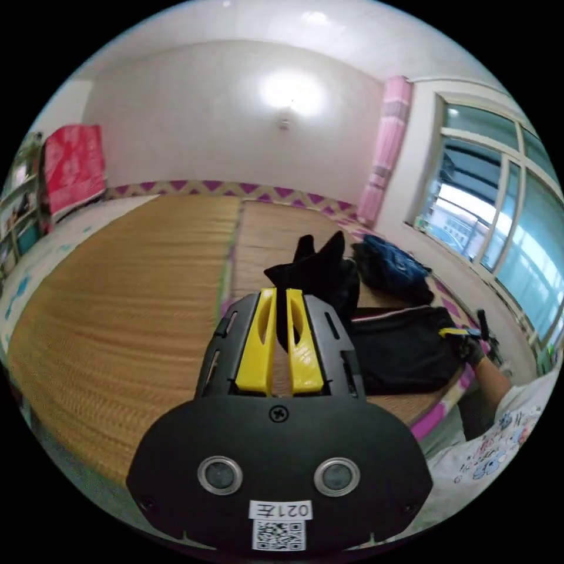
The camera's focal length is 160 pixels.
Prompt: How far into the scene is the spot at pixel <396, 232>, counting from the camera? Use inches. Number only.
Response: 64.0

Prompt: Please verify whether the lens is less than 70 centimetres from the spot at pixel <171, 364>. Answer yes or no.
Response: Yes.

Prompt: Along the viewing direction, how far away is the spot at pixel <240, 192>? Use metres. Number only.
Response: 1.794

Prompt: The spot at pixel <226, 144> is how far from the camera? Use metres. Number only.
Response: 1.383

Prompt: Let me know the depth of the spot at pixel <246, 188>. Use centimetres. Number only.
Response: 178.1

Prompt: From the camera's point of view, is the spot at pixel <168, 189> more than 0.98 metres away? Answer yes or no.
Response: Yes.

